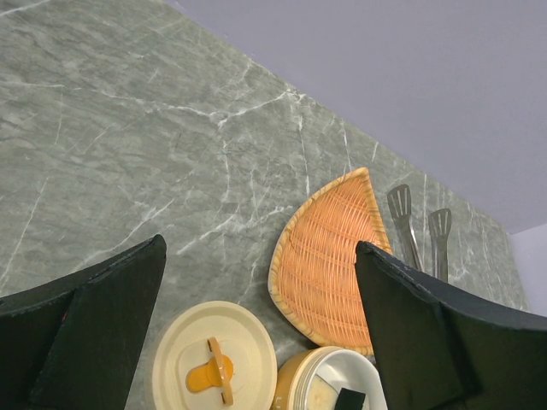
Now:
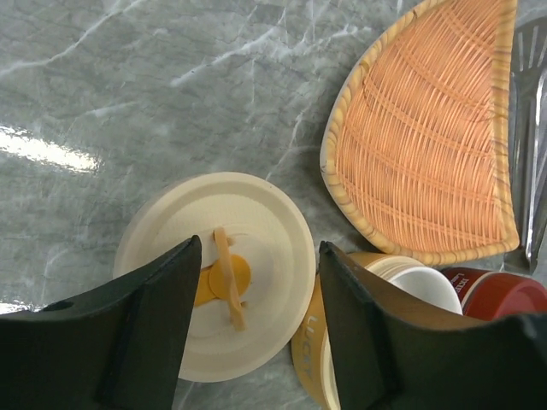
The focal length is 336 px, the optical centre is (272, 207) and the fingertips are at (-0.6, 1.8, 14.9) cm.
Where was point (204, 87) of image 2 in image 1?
[196, 253]
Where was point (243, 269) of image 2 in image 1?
[228, 364]
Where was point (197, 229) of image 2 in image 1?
[197, 339]
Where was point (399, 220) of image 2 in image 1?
[332, 325]
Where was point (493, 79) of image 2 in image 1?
[374, 226]
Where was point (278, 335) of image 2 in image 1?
out of view
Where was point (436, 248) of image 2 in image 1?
[363, 343]
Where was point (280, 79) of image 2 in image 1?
[240, 242]
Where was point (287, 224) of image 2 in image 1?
[254, 333]
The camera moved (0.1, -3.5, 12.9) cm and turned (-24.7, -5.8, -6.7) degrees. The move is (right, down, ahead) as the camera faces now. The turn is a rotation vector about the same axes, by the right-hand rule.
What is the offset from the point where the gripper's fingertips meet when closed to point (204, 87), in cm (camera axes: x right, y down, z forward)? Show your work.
Same point in image 1: (196, 253)
Lens distortion: small
With the camera's turn undone = (196, 253) rotated by (24.7, 5.8, 6.7) degrees = (233, 98)
Shift in x = 233 - 204 = 29 px
Pixels from centre = 233 - 272 = -39 px
Depth = (focal length * move right - pixels from centre * move ahead) / shift = (336 * 0.1 - (-39) * 12.9) / 29 = (33.6 - (-503.1)) / 29 = 536.7 / 29 = 18.5 cm
Right of the camera = (x - centre x) * depth / focal length = (204 - 272) * 18.5 / 336 = -3.7 cm
Down from the camera = (y - centre y) * depth / focal length = (87 - 207) * 18.5 / 336 = -6.6 cm
Offset = (right, down, depth) - fingertips = (-3.7, -6.6, 18.5) - (-0.6, 1.8, 14.9) = (-3.1, -8.4, 3.6) cm
Between the fingers? no
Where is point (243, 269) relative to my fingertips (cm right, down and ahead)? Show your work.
Same point in image 1: (228, 364)
Lens distortion: small
With the camera's turn undone = (228, 364) rotated by (24.7, 5.8, 6.7) degrees = (257, 205)
Shift in y = 205 - 269 = -64 px
Pixels from centre = 205 - 207 = -2 px
Depth = (focal length * move down - pixels from centre * move ahead) / shift = (336 * (-3.5) - (-2) * 12.9) / (-64) = (-1176 - (-25.8)) / (-64) = -1150.2 / (-64) = 18.0 cm
Right of the camera = (x - centre x) * depth / focal length = (243 - 272) * 18.0 / 336 = -1.6 cm
Down from the camera = (y - centre y) * depth / focal length = (269 - 207) * 18.0 / 336 = 3.3 cm
Offset = (right, down, depth) - fingertips = (-1.6, 3.3, 18.0) - (-0.6, 1.8, 14.9) = (-1.0, 1.5, 3.1) cm
Between the fingers? no
